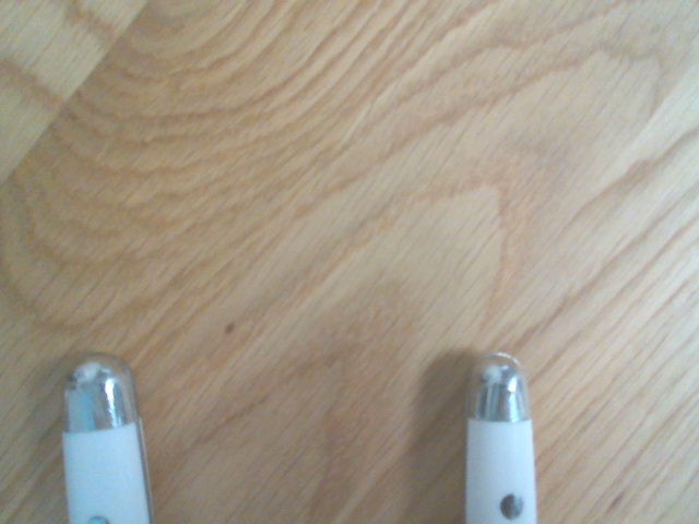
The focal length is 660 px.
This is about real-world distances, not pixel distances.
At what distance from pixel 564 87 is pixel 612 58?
1.4 cm

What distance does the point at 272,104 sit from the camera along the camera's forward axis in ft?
0.52

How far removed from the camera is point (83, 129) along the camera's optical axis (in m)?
0.16

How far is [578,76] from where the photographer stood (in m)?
0.16

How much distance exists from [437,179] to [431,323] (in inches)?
1.37

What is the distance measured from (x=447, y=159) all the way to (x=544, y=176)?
0.02 meters

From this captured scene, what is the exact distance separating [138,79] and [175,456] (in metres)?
0.09

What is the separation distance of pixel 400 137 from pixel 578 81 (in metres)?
0.04

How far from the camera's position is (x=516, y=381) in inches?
5.79

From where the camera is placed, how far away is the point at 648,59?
0.16 m

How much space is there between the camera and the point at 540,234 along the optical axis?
0.526ft

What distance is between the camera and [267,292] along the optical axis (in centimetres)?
15.8

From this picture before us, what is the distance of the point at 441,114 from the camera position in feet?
0.53

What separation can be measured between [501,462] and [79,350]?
3.89 inches

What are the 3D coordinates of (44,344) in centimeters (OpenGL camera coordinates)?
(-7.1, -2.1, -15.5)

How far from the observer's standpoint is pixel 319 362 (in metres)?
0.16

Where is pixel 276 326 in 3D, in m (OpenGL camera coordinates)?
(-0.018, -0.017, -0.158)

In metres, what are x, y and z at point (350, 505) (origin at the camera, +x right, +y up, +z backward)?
(0.000, -0.059, -0.158)
